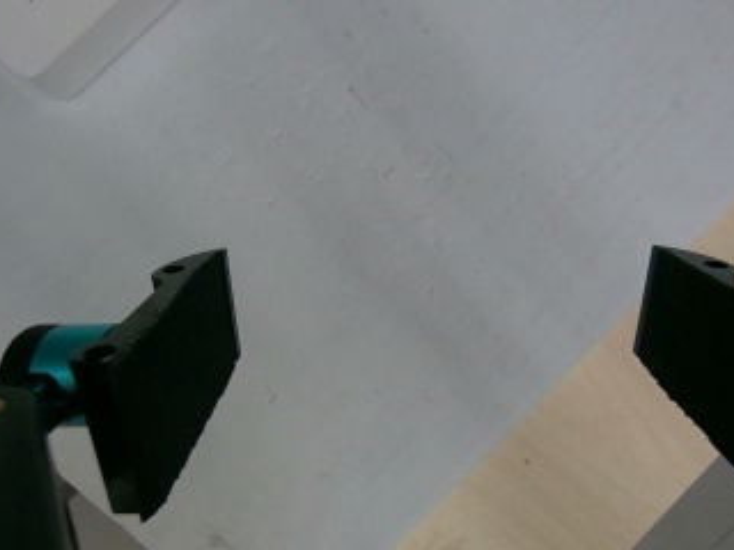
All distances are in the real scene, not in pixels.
The distance of the point at 395,33 from the point at 5,44 is about 17 cm.
The distance of the point at 152,230 from the point at 473,431 is about 19 cm.
The distance of the point at 49,260 from the point at 418,308 is about 18 cm.
Relative to the camera, the point at 5,44 sits at a depth of 21 cm.
The z-distance from the camera to the point at 49,260 is 25 cm.
The estimated depth of the point at 161,189 from the camera is 25 cm.
